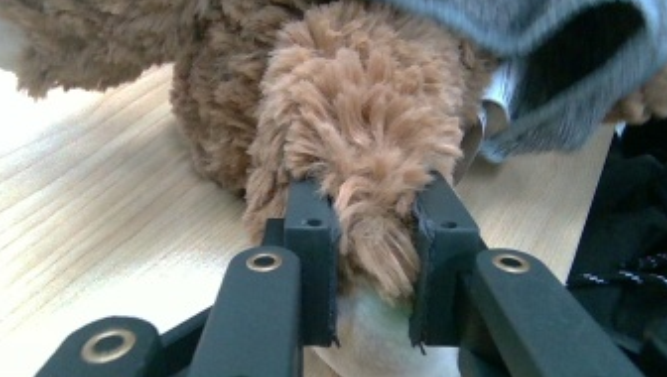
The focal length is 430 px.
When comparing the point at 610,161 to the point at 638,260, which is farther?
the point at 610,161

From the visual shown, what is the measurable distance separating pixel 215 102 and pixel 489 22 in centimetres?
9.9

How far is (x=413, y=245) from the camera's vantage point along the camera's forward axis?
0.090m

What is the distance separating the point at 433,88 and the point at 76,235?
0.141 metres

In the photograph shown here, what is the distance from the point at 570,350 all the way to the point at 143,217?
160mm

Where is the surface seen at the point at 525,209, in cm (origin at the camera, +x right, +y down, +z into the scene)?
(9.5, 1.0, 21.1)

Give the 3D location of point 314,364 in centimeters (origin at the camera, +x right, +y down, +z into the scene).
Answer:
(-0.6, 5.9, 14.2)

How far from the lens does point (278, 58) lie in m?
0.108

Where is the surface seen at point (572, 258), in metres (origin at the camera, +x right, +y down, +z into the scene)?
(0.109, 0.032, 0.194)

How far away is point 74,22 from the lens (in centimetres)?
13.3

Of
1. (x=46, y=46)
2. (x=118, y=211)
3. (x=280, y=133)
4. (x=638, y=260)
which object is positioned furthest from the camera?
(x=638, y=260)

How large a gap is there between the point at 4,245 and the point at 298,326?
14.8cm

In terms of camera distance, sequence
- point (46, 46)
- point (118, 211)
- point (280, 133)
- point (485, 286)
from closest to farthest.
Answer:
point (485, 286) < point (280, 133) < point (46, 46) < point (118, 211)

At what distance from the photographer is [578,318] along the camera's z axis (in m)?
0.061

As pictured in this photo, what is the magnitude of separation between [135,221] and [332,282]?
0.118m

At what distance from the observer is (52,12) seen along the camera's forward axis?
13.6 centimetres

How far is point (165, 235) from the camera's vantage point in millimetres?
170

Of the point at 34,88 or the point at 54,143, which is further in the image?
the point at 54,143

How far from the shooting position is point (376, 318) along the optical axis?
0.091 m

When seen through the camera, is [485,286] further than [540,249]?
No

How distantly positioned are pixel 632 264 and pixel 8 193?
279mm

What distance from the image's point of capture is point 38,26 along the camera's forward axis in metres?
0.137

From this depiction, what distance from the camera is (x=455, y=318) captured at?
8.3 cm
